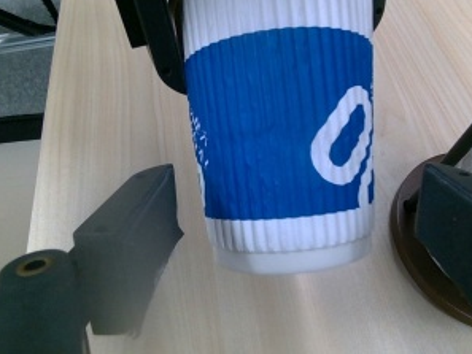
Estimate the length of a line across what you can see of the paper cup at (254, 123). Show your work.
True size: about 4.7 cm
Opposite edges: (191, 123), (372, 123)
Size in pixels = 372 - 191 = 181 px
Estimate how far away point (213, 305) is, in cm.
18.8
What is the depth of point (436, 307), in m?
0.188
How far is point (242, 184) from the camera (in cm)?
8.2
